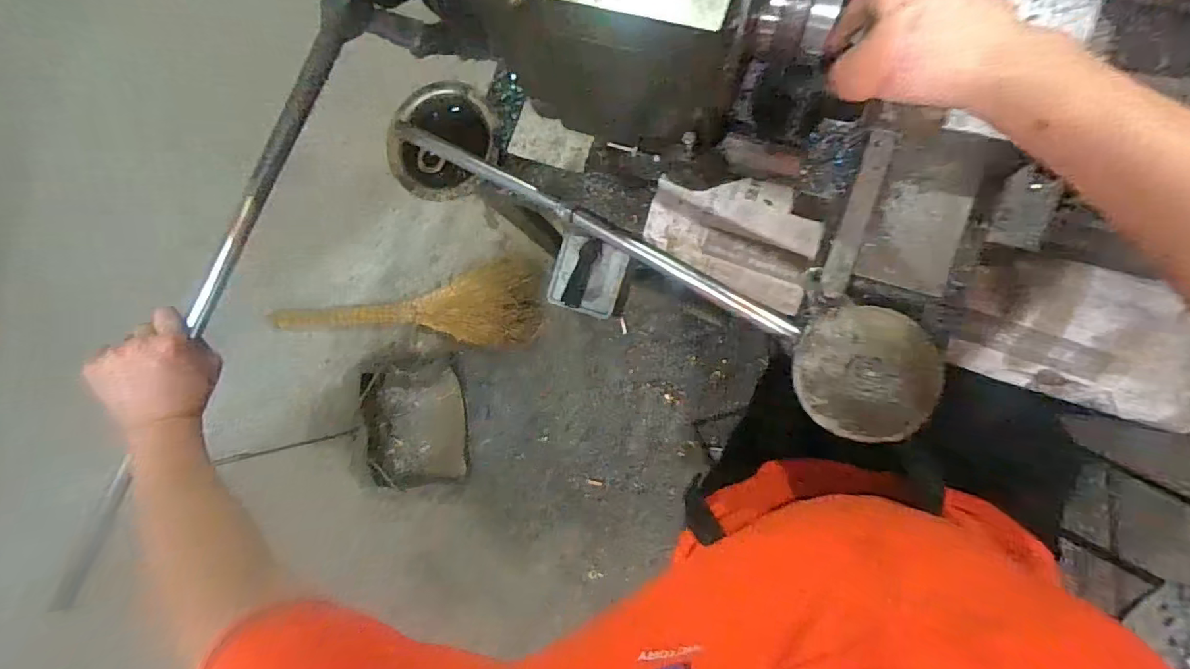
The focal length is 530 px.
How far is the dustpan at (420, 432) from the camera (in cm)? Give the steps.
Opposite edges: (414, 360), (414, 487)
Real size: about 32.6 cm
Size in pixels = 487 - 360 = 127 px
Distance = focal length * real size / size in pixels = 530 * 32.6 / 127 = 136.0 cm
